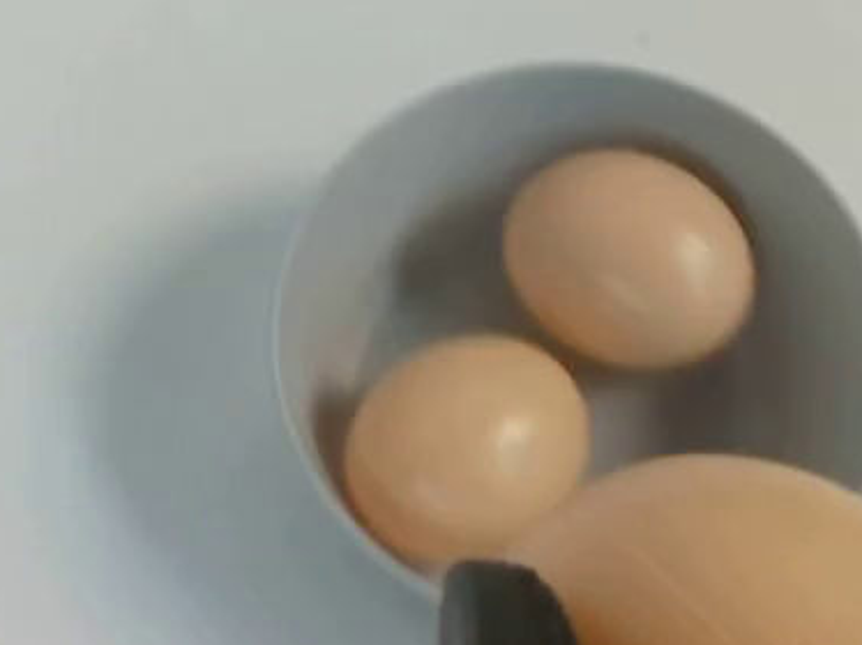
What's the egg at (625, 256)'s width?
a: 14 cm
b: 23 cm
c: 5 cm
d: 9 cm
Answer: c: 5 cm
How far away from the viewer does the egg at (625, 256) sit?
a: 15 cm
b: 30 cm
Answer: b: 30 cm
